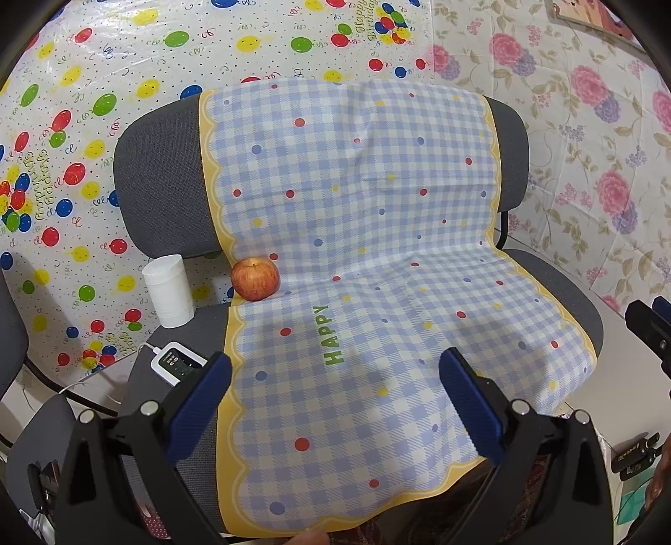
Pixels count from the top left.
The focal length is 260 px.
Q1. For the white paper cup to come early in a sideways sweep across the picture, which side should the sweep start on, left or right?
A1. left

Q2. If a grasp were aimed at the exact centre of this view, on which side of the white paper cup would the gripper close, right or left?
A2. right

